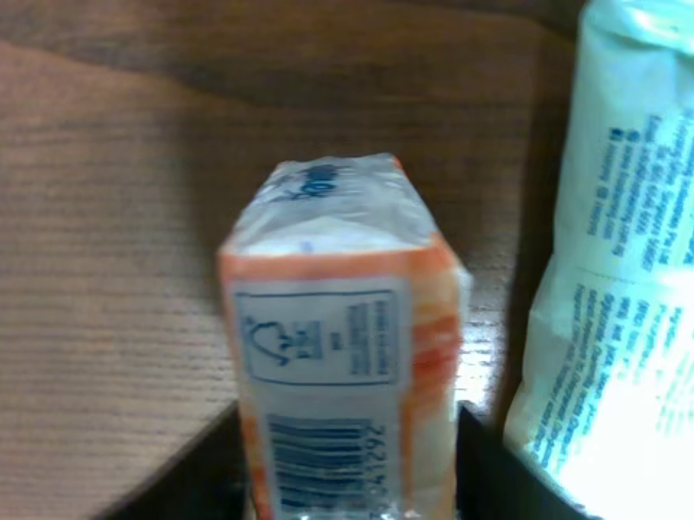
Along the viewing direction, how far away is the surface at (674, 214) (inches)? The depth is 2.7 inches.
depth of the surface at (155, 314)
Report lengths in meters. Close to 0.109 meters.
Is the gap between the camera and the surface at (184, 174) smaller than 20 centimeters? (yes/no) Yes.
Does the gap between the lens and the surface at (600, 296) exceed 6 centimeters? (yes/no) Yes.
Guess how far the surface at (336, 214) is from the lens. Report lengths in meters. About 0.052 meters.
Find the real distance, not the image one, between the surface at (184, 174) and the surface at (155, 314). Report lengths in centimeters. I get 3.5 centimeters.
